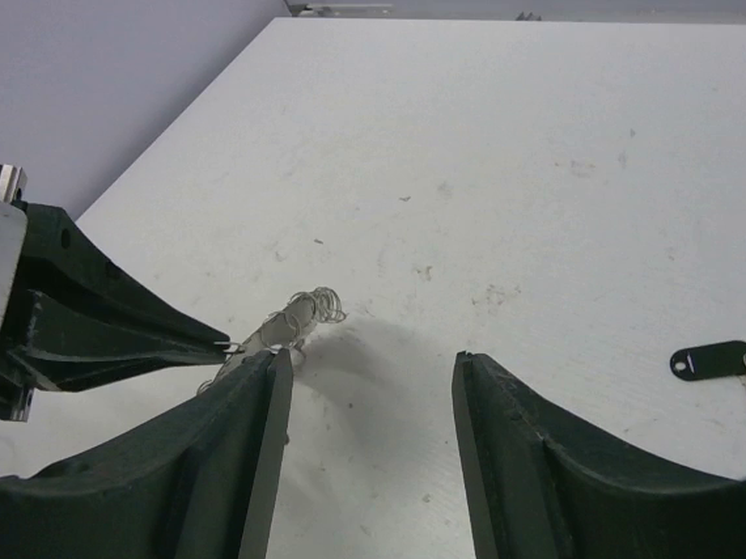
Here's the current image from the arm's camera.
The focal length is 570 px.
If you want to line up with the key at 721,363, is it a left or a right move?

right

Distance the end effector must still advance to draw even with the key at 721,363, in inches? Number only.

4.2

